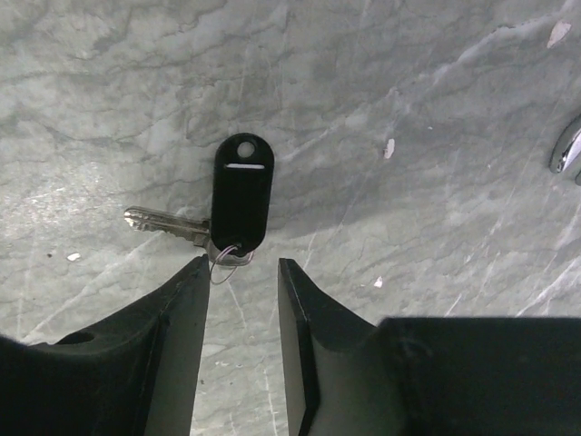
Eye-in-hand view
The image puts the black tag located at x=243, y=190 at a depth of 146 mm.
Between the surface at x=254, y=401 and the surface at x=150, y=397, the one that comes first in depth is the surface at x=150, y=397.
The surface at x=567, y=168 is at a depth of 190 mm.
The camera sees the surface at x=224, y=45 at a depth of 124 mm.
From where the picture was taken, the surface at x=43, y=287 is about 146 mm away.
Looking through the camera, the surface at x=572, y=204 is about 203 mm away.
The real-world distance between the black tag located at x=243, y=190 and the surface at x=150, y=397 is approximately 90 mm.
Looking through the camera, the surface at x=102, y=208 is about 138 mm away.
